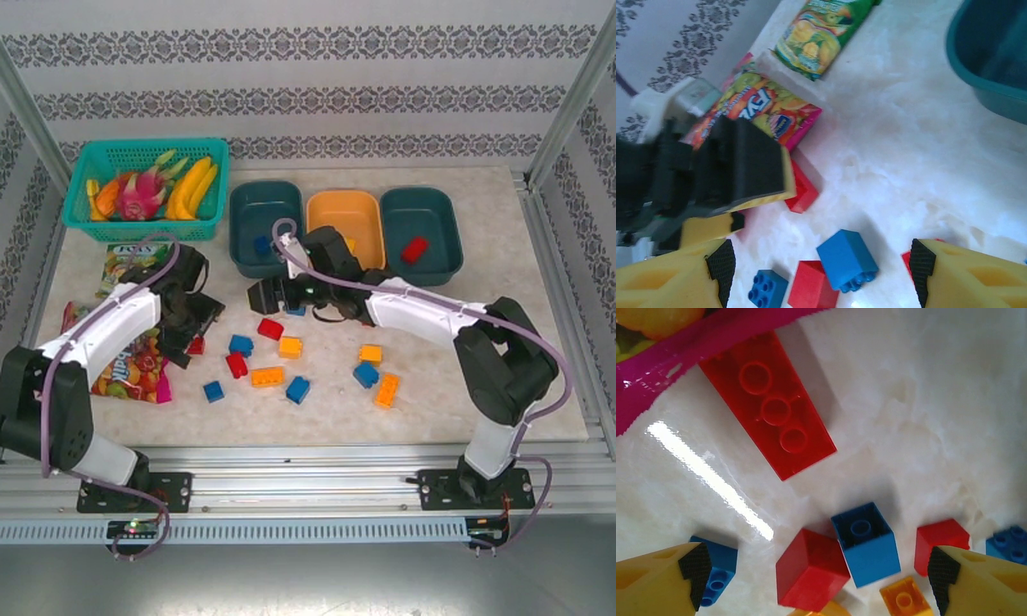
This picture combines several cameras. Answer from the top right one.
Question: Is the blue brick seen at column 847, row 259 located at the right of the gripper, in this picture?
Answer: Yep

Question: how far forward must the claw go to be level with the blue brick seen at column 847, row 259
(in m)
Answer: 0.079 m

